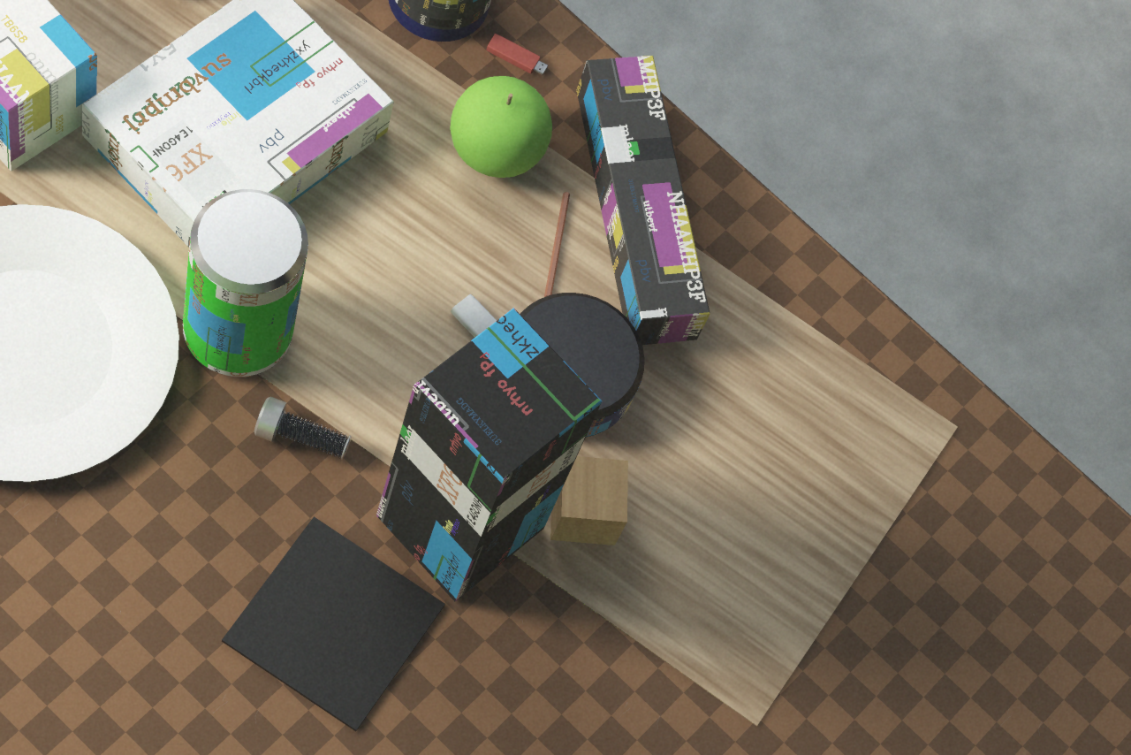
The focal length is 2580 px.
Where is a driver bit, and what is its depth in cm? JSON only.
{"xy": [557, 244], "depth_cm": 161.0}
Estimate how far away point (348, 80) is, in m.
1.59
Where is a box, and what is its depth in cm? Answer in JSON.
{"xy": [485, 453], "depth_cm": 133.8}
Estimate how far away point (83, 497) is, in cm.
149.5
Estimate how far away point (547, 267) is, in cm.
160.7
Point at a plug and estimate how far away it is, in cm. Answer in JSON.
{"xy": [473, 316], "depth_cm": 157.6}
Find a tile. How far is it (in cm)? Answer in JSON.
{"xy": [333, 623], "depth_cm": 148.6}
